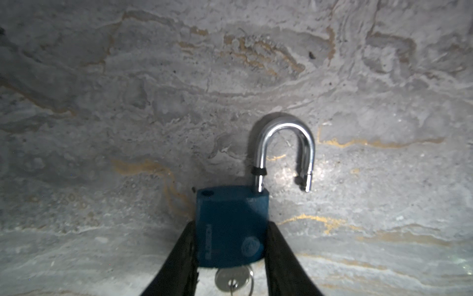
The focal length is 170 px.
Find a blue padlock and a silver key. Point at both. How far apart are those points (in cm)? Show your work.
Blue padlock: at (230, 225), depth: about 8.0 cm
Silver key: at (231, 279), depth: about 9.7 cm
Offset across the image: about 3.8 cm
Depth offset = 9.7 - 8.0 = 1.7 cm
Distance = sqrt(offset across the image^2 + depth offset^2) = sqrt(3.8^2 + 1.7^2) = 4.2 cm
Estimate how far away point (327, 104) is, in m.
0.086
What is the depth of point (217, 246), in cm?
8.0
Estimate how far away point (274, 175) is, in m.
0.092
